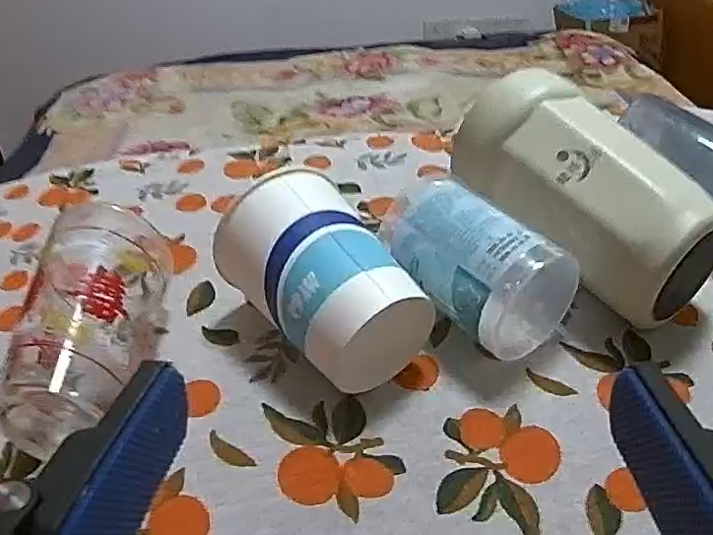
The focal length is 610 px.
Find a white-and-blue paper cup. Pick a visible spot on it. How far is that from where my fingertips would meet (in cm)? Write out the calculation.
Where the fingertips would meet: pixel (399, 363), depth: about 13.1 cm
White-and-blue paper cup: pixel (293, 246), depth: about 23.9 cm
Ahead = object depth - fingertip depth = 23.9 - 13.1 = 10.8 cm
Right of the fingertips: about -4.2 cm
Down from the fingertips: about -1.8 cm
Distance = sqrt(ahead^2 + right^2 + down^2) = sqrt(10.8^2 + (-4.2)^2 + (-1.8)^2) = 11.7 cm
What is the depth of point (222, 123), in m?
1.10
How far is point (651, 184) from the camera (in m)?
0.25
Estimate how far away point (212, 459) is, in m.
0.21
